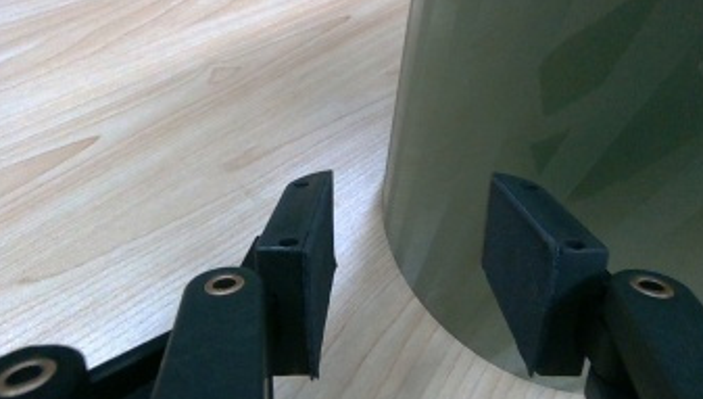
1. Looking at this photo, what's the depth of point x=28, y=295? Give it in cm. Digits only.
17.2
2. What is the depth value of point x=51, y=326? Give it in cm. Digits only.
16.6
3. What is the distance between the camera and point x=92, y=74? Give it in cm. Digits only.
24.3
4. How far back from the lens is point x=428, y=113? Give it in cm. Digits only.
13.6
5. Which lies at a shorter distance from the camera: point x=466, y=76 or point x=399, y=189?
point x=466, y=76
